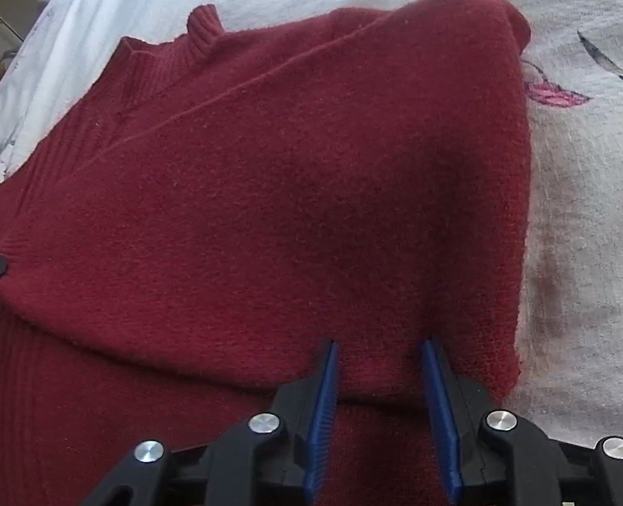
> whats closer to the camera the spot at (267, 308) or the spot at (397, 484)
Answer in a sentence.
Between the spot at (267, 308) and the spot at (397, 484), the one closer to the camera is the spot at (397, 484).
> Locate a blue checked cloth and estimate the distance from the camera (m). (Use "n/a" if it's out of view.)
n/a
